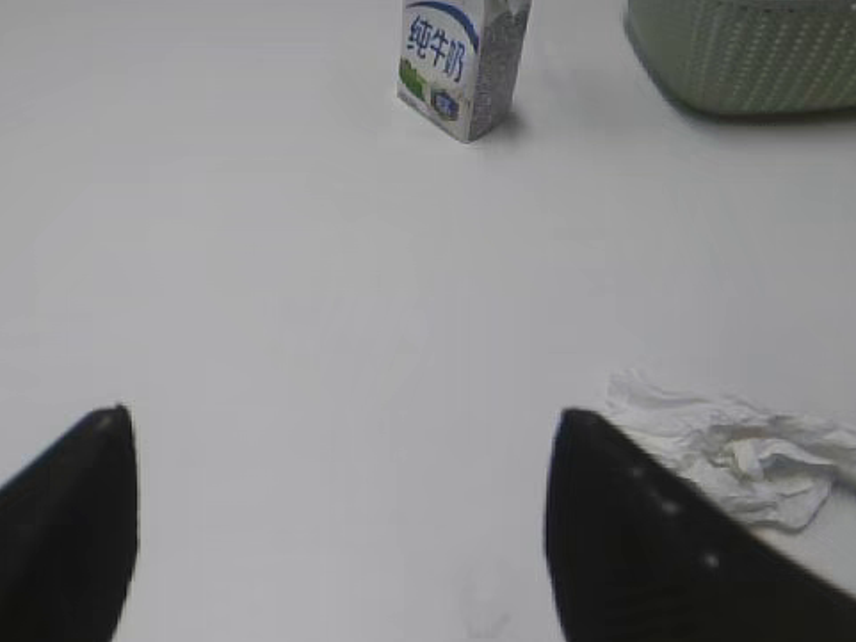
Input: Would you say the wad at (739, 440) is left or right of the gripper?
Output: Right.
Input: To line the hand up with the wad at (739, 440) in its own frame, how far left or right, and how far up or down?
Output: Right by 6.6 in, down by 5.2 in.
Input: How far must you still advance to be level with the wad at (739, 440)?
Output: 8.4 in.
